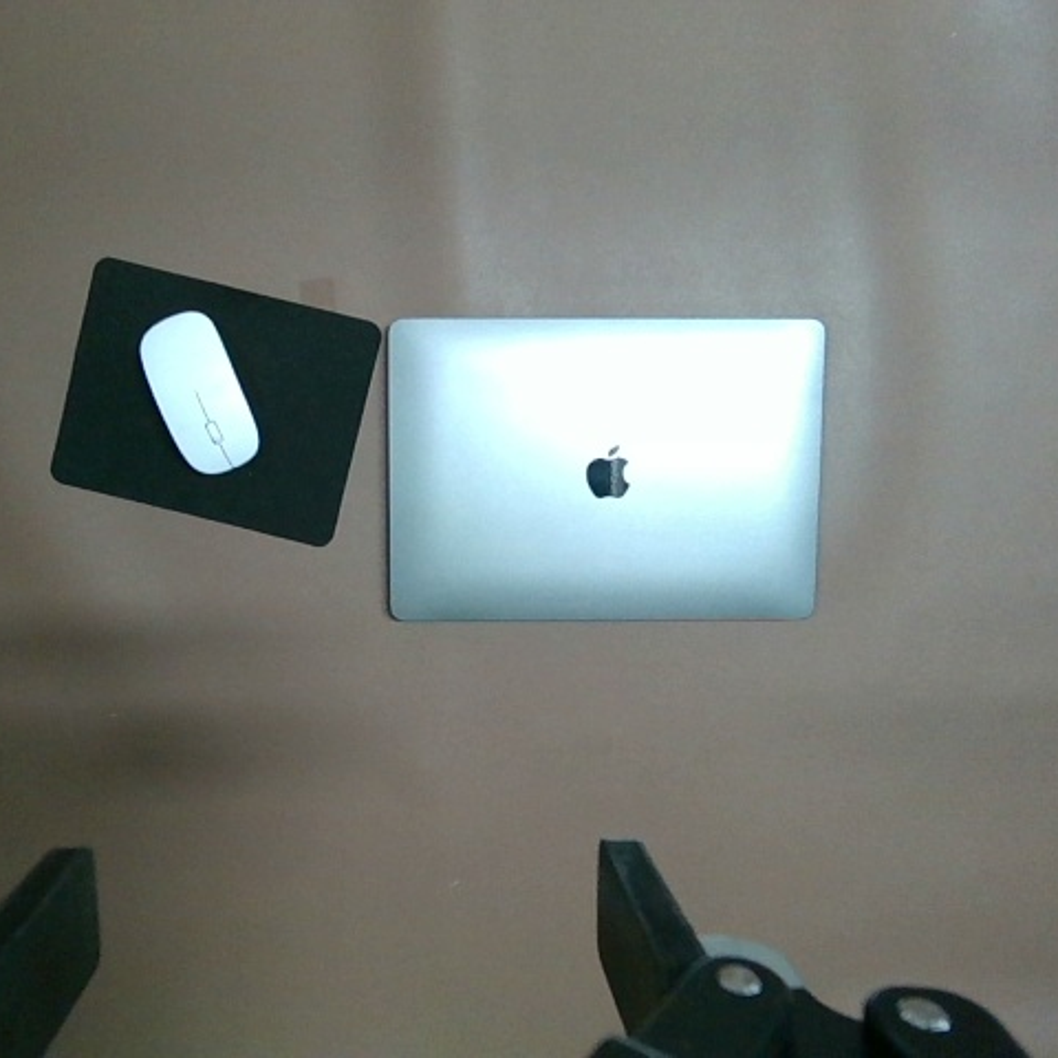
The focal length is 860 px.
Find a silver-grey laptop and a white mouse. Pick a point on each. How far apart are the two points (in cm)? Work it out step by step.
Silver-grey laptop: at (591, 468), depth ≈ 59.8 cm
White mouse: at (195, 386), depth ≈ 58.1 cm
Gap in the image plane ≈ 27.9 cm
Depth gap = 59.8 - 58.1 = 1.7 cm
Straight-line distance = √(gap in the image plane² + depth gap²) = √(27.9² + 1.7²) = 28.0 cm
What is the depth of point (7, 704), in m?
0.624
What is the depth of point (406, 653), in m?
0.617
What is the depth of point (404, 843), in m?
0.630
